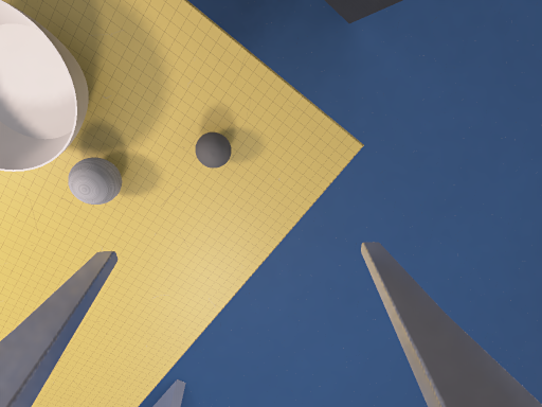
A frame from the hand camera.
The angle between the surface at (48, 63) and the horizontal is 0 degrees.
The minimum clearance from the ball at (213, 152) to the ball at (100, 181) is 97 mm.
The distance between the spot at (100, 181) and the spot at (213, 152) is 133 mm.
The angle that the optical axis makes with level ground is 66 degrees.
